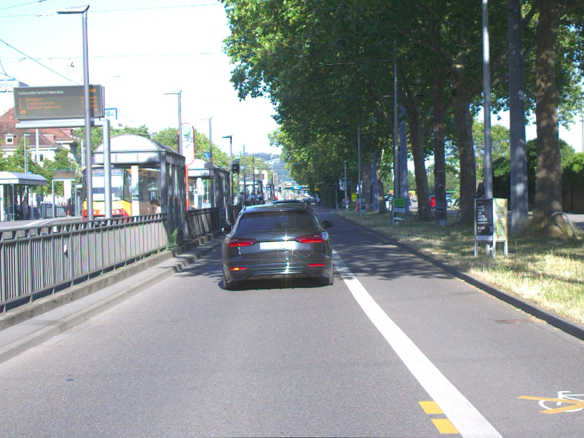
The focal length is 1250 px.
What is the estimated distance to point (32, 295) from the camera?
1550 centimetres

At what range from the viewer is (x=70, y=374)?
1116 centimetres

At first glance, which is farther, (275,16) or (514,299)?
(275,16)

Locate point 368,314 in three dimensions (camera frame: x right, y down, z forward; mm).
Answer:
(1001, 1244, 16495)

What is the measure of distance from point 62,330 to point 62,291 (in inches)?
129

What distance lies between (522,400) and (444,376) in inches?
51.5

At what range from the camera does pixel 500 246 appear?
25.9 meters

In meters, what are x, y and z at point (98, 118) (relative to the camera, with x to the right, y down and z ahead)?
(-3.65, -1.88, 23.61)

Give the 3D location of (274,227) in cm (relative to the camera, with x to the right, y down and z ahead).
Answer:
(-28, 14, 1998)

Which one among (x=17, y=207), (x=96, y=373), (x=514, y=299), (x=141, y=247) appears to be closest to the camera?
(x=96, y=373)

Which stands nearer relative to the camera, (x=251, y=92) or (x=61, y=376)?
(x=61, y=376)

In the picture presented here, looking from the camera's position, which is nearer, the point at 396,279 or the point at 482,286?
the point at 482,286

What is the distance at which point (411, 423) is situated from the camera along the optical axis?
8.54m

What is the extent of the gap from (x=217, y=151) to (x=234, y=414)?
142 ft

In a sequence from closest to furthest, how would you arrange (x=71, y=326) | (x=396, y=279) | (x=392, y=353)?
(x=392, y=353) → (x=71, y=326) → (x=396, y=279)

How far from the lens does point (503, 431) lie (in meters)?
8.25

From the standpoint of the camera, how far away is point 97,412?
9043 mm

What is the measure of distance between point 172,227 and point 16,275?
16.1 metres

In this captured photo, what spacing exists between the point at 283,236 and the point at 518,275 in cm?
409

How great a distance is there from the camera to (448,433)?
8215 millimetres

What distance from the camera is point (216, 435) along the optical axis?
26.7 ft

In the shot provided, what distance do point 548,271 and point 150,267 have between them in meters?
8.36

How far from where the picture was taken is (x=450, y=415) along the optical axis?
8.72 m
